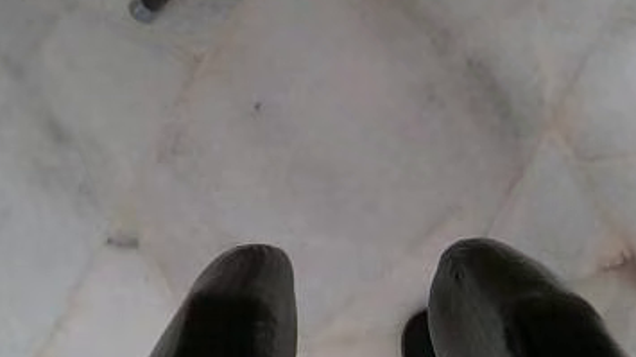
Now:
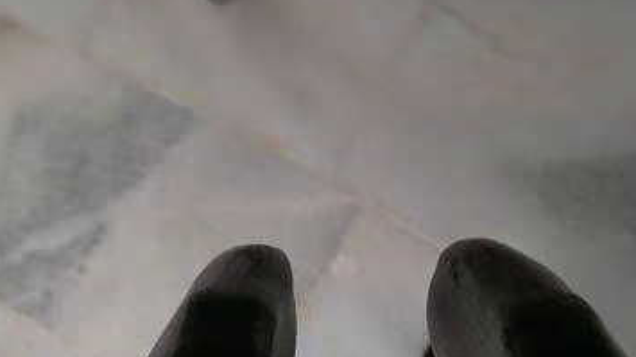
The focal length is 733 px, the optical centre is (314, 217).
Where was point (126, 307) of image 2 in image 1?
[374, 284]
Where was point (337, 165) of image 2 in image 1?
[606, 154]
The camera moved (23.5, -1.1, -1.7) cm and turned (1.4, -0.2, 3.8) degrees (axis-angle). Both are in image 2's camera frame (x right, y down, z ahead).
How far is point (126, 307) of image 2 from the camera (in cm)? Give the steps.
In image 1: (374, 284)
Lens distortion: small
With the camera's turn undone = (374, 284) rotated by (-1.4, 0.2, -3.8) degrees = (382, 298)
Shift in x = 382 - 126 = 256 px
Pixels from centre = 382 - 314 = 68 px
Depth = (focal length · move right - pixels from centre · move ahead) / shift = (733 · 23.5 - 68 · (-1.7)) / 256 = (17225.5 - (-115.6)) / 256 = 17341.1 / 256 = 67.7 cm
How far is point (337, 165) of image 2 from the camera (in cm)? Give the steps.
In image 1: (606, 154)
Lens distortion: small
With the camera's turn undone = (606, 154) rotated by (-1.4, 0.2, -3.8) degrees = (604, 153)
Shift in x = 604 - 337 = 267 px
Pixels from centre = 604 - 314 = 290 px
Depth = (focal length · move right - pixels from centre · move ahead) / shift = (733 · 23.5 - 290 · (-1.7)) / 267 = (17225.5 - (-493)) / 267 = 17718.5 / 267 = 66.4 cm
